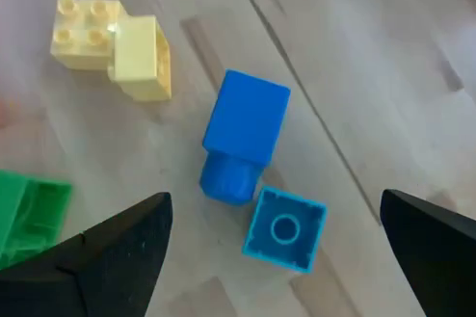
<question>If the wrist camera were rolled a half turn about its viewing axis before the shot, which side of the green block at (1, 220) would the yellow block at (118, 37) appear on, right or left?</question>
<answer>left</answer>
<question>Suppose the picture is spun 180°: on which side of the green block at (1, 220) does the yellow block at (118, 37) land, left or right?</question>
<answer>left</answer>
